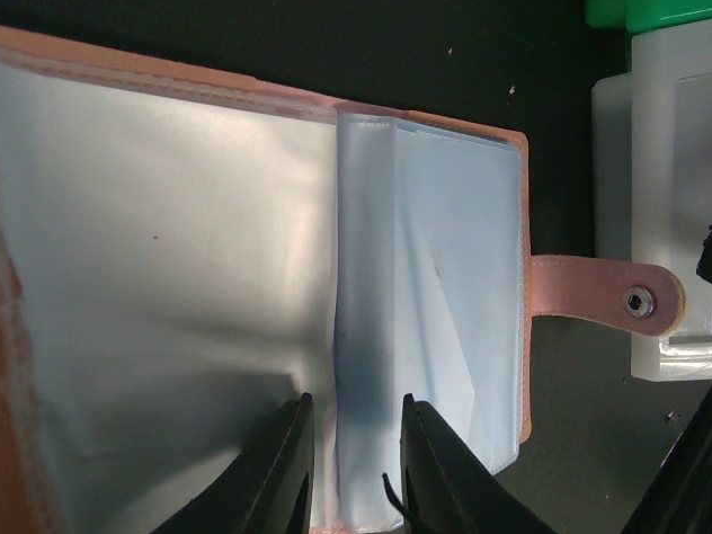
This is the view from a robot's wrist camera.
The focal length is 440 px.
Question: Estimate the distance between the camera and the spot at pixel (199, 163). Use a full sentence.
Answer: From where the picture was taken, the spot at pixel (199, 163) is about 76 millimeters away.

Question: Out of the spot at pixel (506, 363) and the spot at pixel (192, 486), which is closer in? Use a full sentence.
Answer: Of the spot at pixel (506, 363) and the spot at pixel (192, 486), the shallower in depth is the spot at pixel (192, 486).

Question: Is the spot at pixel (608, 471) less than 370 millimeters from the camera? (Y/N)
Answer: Y

